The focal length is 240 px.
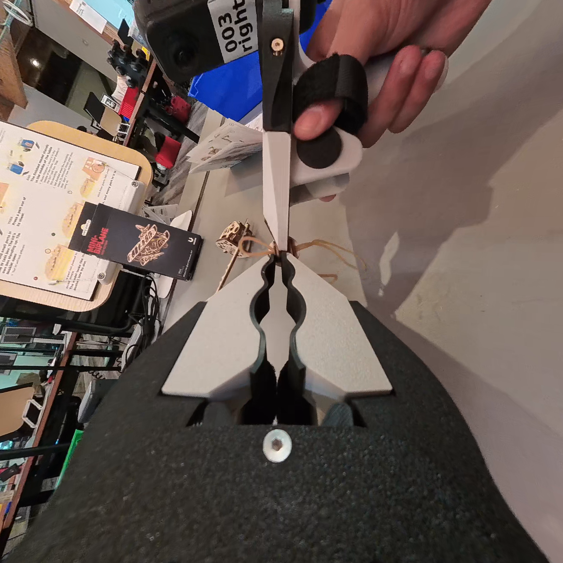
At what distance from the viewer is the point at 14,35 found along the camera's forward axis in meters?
4.678

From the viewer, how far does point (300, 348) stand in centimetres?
7.6

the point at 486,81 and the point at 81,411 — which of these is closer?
the point at 486,81

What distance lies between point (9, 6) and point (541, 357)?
789.2cm

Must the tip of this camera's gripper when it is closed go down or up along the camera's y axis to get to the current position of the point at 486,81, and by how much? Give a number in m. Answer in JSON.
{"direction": "up", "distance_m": 0.130}

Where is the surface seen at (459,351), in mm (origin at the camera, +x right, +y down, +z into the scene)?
(106, 42, 141)

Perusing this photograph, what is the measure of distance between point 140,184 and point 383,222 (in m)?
0.478

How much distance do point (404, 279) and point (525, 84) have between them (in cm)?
14.4

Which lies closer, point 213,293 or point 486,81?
point 486,81

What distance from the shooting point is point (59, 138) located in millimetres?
460

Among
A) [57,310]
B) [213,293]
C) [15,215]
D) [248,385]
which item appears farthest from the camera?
[57,310]

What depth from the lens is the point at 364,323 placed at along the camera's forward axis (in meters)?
0.086

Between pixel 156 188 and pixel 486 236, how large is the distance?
521.9cm

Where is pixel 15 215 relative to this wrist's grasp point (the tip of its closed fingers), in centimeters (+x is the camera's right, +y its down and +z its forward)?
(-49.1, -10.8, 28.3)

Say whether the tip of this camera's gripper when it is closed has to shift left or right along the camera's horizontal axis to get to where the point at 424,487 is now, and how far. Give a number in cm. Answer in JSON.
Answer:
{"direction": "right", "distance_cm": 2.7}

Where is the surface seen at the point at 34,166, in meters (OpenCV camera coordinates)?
(-0.468, -0.217, 0.448)

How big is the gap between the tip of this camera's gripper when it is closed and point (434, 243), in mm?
109

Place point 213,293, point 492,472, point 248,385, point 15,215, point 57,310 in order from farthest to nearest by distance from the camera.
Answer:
point 57,310
point 15,215
point 213,293
point 492,472
point 248,385

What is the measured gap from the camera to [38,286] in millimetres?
434

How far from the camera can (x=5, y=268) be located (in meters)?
0.426

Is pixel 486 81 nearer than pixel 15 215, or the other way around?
pixel 486 81

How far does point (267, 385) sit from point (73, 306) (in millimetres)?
436

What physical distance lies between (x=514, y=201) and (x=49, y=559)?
22.3cm

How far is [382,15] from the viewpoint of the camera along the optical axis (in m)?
0.119

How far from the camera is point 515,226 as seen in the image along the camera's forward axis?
0.451 ft

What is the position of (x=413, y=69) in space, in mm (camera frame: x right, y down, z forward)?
(76, -122, 135)

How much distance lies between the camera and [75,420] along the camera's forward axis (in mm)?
2221
